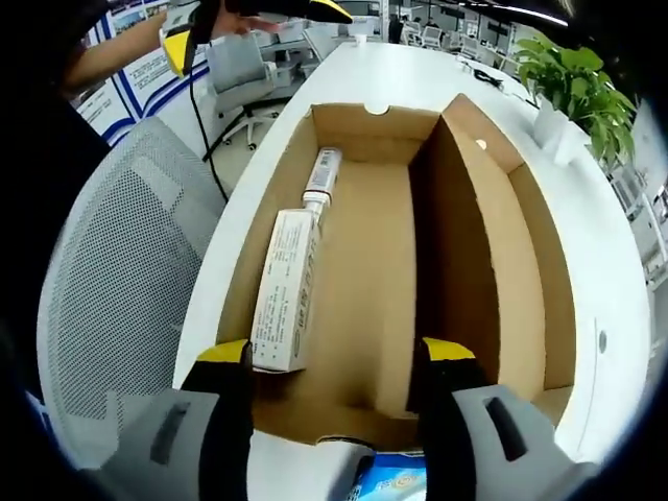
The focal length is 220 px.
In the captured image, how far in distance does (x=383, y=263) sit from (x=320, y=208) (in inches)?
3.25

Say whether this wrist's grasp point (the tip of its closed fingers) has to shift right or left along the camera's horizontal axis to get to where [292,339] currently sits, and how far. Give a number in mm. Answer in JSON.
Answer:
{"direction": "left", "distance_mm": 38}

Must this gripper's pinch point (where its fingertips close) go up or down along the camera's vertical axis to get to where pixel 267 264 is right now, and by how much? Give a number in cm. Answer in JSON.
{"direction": "up", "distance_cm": 4.3}

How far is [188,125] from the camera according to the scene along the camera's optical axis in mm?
1258

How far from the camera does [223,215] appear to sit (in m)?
0.260

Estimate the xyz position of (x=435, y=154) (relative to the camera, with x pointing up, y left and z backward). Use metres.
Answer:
(0.103, -0.113, -0.213)

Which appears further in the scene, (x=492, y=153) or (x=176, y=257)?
(x=176, y=257)

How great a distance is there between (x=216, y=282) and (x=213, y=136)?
197.3 cm

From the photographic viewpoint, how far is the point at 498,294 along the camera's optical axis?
0.324 feet

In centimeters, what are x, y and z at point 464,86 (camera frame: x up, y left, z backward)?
(53.8, -43.4, -48.9)

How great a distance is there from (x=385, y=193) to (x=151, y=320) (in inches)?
13.77

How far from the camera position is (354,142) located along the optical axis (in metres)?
0.254

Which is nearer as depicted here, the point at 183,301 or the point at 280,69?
the point at 183,301

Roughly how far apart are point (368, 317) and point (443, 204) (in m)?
0.129

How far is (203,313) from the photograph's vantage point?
0.197 m

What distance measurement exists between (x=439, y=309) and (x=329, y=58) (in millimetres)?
968

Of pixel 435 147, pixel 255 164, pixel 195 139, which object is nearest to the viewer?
pixel 435 147

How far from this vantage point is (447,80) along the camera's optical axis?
1.642 ft

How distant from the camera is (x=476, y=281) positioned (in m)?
0.124

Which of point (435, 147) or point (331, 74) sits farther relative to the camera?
point (331, 74)

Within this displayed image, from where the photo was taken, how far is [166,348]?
22.1cm

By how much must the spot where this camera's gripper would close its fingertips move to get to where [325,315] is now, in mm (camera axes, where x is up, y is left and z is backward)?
(-6, 20, -62)

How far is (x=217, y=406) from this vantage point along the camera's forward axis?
0.053m

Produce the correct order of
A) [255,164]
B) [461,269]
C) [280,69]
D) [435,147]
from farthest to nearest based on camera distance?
[280,69]
[255,164]
[435,147]
[461,269]

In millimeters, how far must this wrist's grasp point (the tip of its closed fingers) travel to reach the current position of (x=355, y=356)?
57

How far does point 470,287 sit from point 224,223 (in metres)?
0.269

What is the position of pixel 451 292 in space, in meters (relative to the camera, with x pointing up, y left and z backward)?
(-0.036, -0.093, -0.156)
